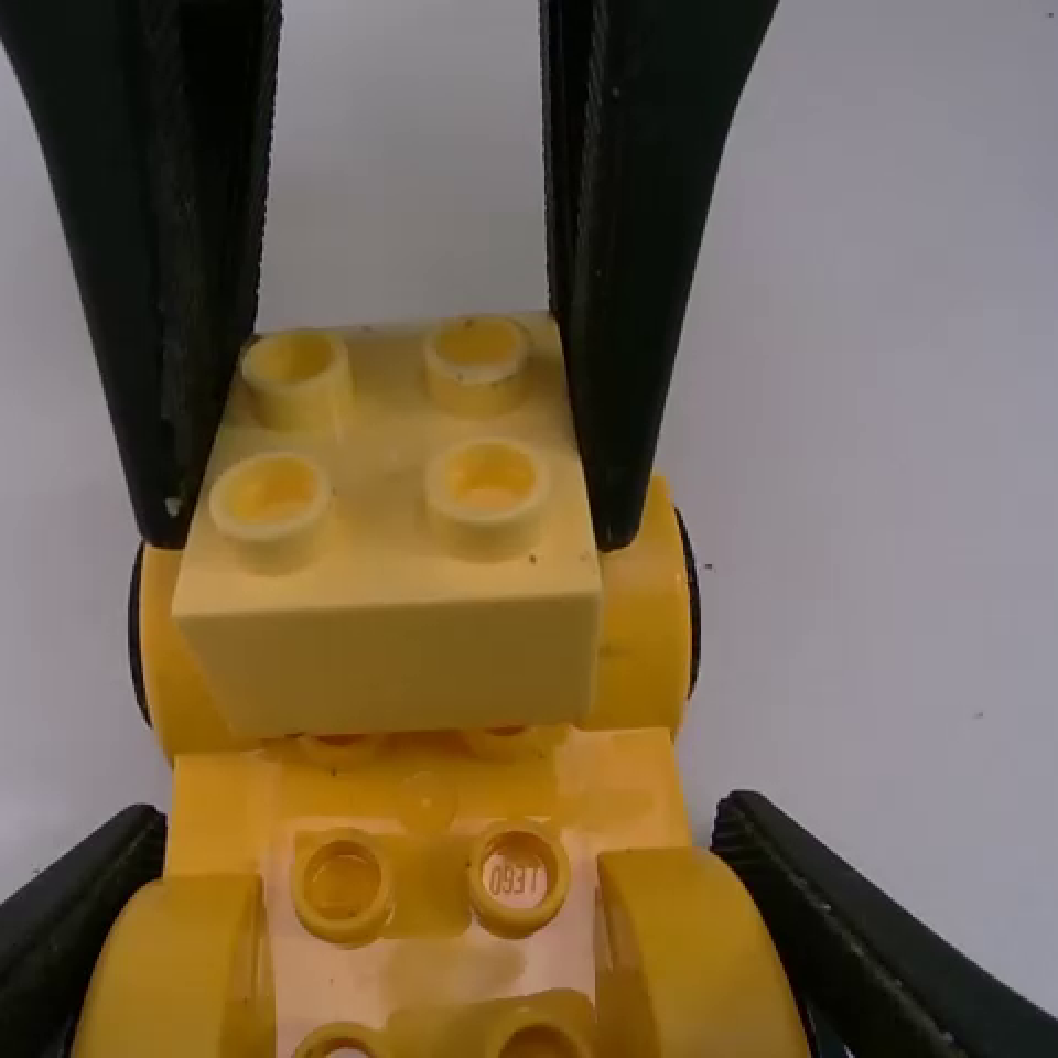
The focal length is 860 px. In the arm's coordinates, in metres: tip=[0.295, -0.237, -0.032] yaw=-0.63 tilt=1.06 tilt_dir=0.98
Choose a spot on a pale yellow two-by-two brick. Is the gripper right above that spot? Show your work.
Pale yellow two-by-two brick: pixel (391, 657)
Spot straight below the gripper: (442, 849)
Offset right in the image ≈ -0.001 m
Offset up in the image ≈ 0.005 m
Image right, in the arm's axes = (cos(yaw), sin(yaw)) = (cos(-0.63), sin(-0.63)) = (0.808, -0.589)
Image up, in the arm's axes = (-sin(yaw), cos(yaw)) = (0.589, 0.808)
Move = offset right × image right + offset up × image up = -0.001 × (0.808, -0.589) + 0.005 × (0.589, 0.808) = (0.002, 0.005) m
New position = tip + move = (0.295, -0.237) + (0.002, 0.005) = (0.297, -0.232) m
Length of the move = √(0.002² + 0.005²) = 0.005 m
Lined up (within 0.02 m)? 0.005 < 0.02, so yes
